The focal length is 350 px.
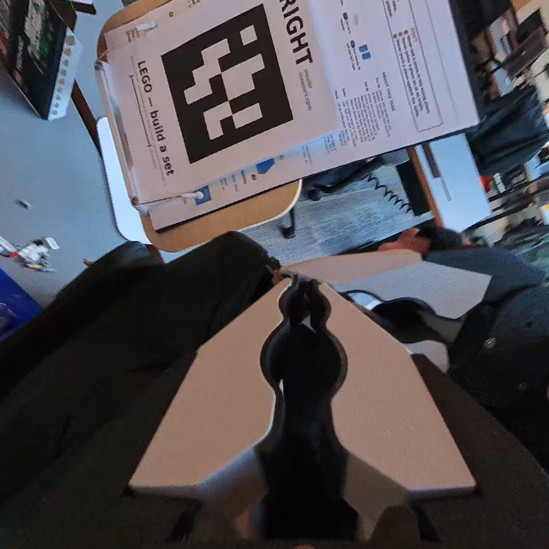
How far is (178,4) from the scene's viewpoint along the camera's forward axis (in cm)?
53.6

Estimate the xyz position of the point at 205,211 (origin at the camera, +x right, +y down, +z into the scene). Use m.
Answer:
(-0.089, -0.076, 0.502)

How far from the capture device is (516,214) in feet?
13.882

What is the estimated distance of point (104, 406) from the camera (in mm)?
226

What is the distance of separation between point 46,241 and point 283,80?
39.7cm

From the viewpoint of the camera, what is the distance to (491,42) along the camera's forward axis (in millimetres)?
3240

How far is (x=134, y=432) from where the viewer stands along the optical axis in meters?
0.073

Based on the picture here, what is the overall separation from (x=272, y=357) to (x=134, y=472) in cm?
4.2

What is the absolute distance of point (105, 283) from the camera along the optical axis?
14.05 inches

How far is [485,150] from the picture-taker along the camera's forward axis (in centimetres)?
323.1

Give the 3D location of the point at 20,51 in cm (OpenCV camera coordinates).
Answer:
(-33.3, -28.6, 56.0)

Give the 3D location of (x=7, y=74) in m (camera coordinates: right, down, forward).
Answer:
(-0.382, -0.279, 0.607)

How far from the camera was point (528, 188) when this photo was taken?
3.369 m

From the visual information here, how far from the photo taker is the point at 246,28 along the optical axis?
1.637 feet

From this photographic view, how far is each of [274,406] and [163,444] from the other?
24 mm

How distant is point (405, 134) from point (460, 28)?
0.131 meters

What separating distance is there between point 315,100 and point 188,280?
11.91 inches
